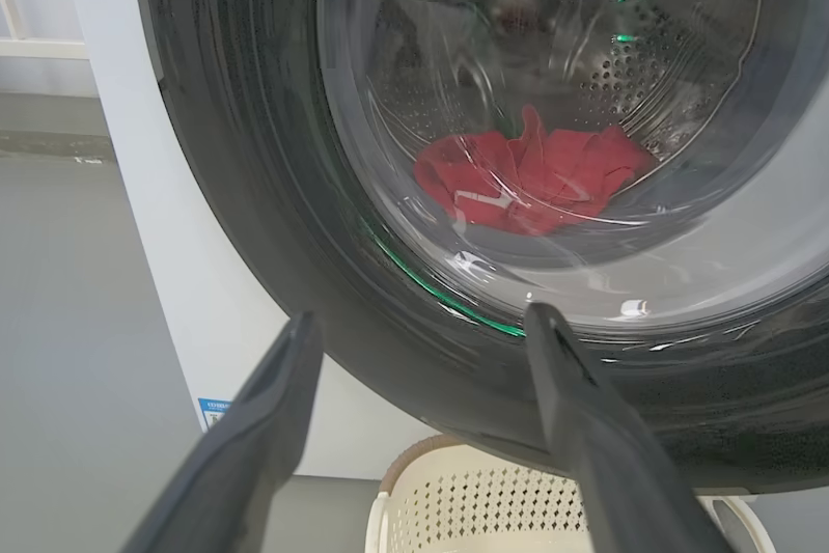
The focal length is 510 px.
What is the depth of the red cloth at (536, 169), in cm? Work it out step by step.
Physical size ≈ 13.9 cm
Edges: (443, 207), (625, 135)
Size in the image = √((625 - 443)² + (207 - 135)²) = 196 px
Depth = focal length × physical size / size in the image = 510 × 13.9 / 196 = 36.2 cm
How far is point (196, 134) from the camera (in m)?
0.280
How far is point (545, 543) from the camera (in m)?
0.463
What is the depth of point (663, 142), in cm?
35.8
